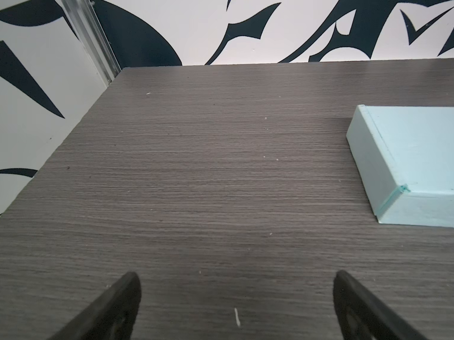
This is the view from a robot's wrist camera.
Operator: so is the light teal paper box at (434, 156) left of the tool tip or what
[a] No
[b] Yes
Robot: [a]
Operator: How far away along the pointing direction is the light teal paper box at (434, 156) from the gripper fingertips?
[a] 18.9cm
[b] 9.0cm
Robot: [b]
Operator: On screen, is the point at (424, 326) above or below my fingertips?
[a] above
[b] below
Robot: [b]
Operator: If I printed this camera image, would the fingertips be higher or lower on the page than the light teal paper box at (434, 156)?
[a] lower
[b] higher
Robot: [a]
